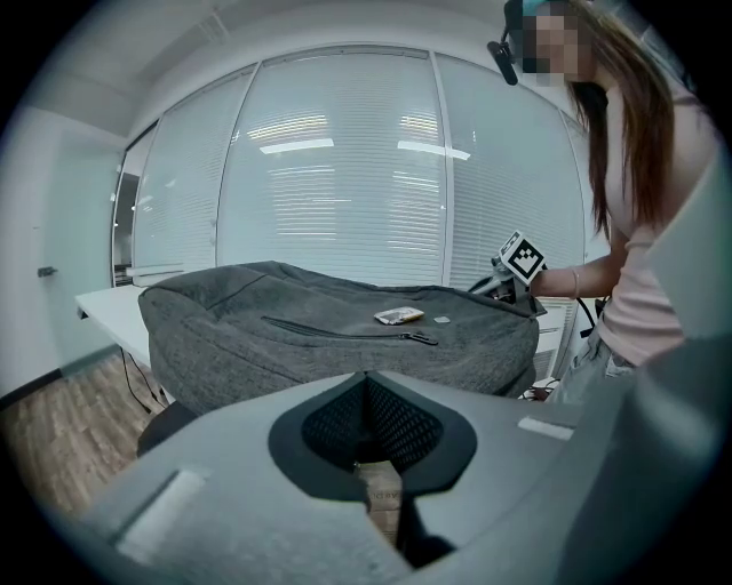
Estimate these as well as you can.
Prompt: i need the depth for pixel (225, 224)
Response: 69.1 cm.

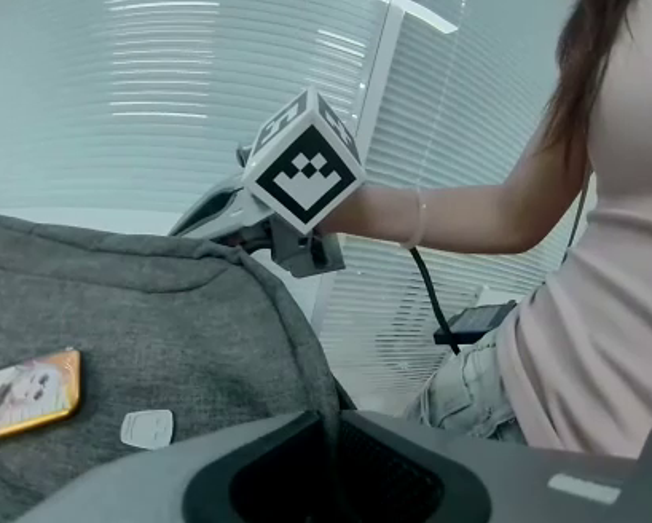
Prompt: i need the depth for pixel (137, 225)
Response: 40.9 cm.

